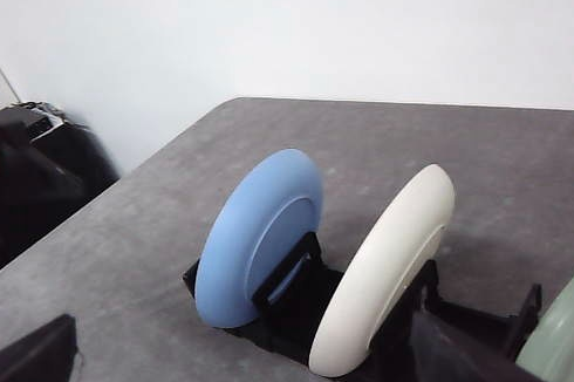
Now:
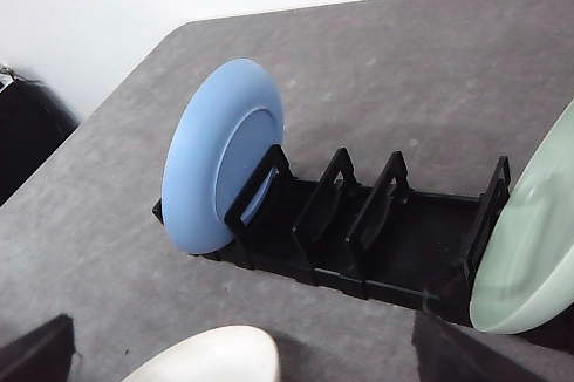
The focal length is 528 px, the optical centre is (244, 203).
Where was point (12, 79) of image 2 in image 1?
[62, 121]
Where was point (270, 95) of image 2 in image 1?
[313, 186]
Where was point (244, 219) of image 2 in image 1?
[270, 300]
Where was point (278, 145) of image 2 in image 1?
[313, 233]
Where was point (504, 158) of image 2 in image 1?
[537, 286]
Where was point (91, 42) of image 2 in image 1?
[144, 100]
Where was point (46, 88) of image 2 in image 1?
[92, 135]
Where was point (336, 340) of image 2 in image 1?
out of view
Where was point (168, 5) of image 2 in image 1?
[222, 79]
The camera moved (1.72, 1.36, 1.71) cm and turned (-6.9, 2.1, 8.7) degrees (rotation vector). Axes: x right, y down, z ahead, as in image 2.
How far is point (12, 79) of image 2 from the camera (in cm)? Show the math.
Match in image 1: (62, 121)
Lens distortion: small
Without the rotation = (62, 121) rotated by (6.9, -2.1, -8.7) degrees = (20, 84)
Shift in x = 20 − 12 = 8 px, too small to triangulate
Estimated depth ≈ 167.1 cm
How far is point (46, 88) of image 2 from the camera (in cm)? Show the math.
Match in image 1: (92, 135)
Lens distortion: small
Without the rotation = (92, 135) rotated by (6.9, -2.1, -8.7) degrees = (54, 94)
Shift in x = 54 − 46 = 8 px, too small to triangulate
Estimated depth ≈ 171.9 cm
